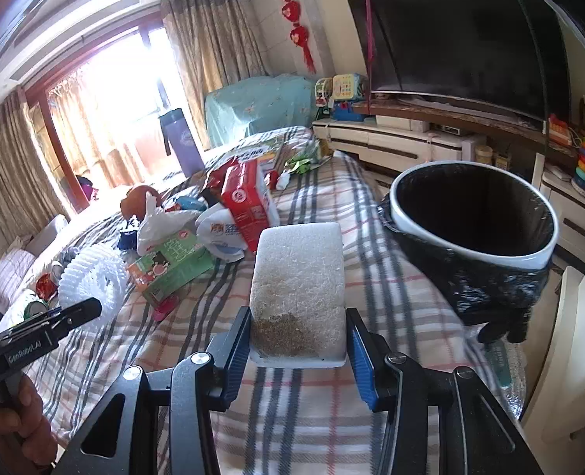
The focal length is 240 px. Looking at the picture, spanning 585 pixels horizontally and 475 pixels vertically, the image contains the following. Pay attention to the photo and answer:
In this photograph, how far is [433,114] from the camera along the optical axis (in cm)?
86.8

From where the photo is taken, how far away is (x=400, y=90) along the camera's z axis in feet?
3.73

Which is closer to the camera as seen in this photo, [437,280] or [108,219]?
[437,280]

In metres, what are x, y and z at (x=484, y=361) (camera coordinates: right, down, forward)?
(0.143, 0.090, 0.116)

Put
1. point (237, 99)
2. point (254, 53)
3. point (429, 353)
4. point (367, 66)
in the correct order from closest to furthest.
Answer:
1. point (429, 353)
2. point (367, 66)
3. point (237, 99)
4. point (254, 53)

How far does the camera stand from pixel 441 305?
14.7 centimetres

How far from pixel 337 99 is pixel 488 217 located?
60.16 inches

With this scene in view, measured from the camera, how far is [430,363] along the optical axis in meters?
0.11

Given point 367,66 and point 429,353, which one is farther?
point 367,66

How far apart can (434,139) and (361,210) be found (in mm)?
1012

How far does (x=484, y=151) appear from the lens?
757mm

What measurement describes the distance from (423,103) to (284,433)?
4.507 ft

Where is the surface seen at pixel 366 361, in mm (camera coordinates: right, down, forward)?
(27, 44, 75)

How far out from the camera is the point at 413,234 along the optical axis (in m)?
0.18

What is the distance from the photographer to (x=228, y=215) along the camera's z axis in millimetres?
221

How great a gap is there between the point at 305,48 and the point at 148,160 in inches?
108.90

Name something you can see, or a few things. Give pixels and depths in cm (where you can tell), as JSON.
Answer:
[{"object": "white plastic bag", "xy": [163, 221], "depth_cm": 24.1}, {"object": "green box", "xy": [174, 264], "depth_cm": 21.6}, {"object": "white foam block", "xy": [298, 283], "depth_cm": 11.6}, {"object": "white-rimmed trash bin", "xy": [474, 221], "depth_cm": 27.5}, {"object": "TV", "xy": [463, 42]}]

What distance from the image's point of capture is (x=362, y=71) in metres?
1.41
